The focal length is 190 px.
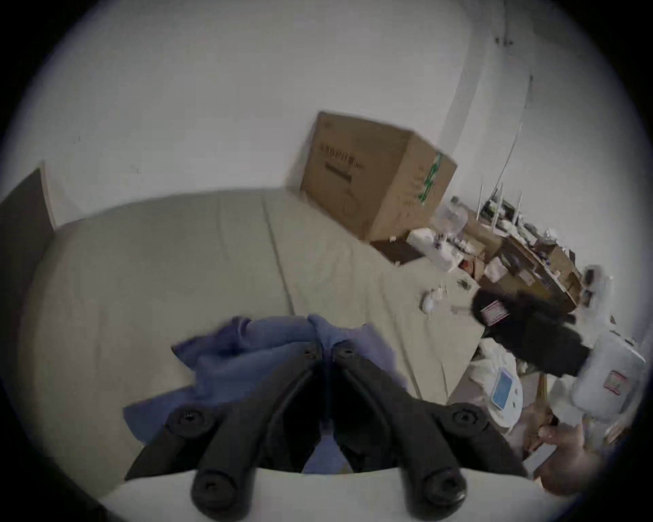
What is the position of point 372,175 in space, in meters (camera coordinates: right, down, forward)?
(0.176, -0.332, 0.686)

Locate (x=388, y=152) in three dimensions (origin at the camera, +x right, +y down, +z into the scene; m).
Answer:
(0.224, -0.397, 0.603)

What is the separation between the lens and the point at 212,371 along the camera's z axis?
0.778 feet

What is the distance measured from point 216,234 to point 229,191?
407 mm

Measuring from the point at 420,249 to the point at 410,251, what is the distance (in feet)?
0.24

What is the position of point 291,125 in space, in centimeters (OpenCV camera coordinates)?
(-18.5, -71.3, 84.0)

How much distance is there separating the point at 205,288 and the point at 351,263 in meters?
0.45

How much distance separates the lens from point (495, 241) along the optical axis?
1151 millimetres

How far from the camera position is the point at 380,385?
0.07 metres

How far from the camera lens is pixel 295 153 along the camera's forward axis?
3.163 feet

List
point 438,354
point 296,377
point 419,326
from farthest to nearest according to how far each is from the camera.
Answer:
point 419,326 > point 438,354 > point 296,377

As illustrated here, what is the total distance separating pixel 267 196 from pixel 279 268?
542 millimetres

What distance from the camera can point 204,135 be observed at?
629 mm

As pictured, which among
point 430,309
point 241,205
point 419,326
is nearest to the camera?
point 419,326

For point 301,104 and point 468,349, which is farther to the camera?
point 301,104

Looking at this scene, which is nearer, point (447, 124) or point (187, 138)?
point (187, 138)

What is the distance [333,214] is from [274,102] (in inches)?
25.31

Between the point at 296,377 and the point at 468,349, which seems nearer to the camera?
the point at 296,377

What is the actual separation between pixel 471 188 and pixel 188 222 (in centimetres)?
279.9

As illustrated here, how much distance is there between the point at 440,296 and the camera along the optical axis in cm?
62.3

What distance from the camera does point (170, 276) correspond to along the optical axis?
388 mm

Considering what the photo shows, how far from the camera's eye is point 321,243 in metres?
0.70

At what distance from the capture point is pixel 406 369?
0.38m
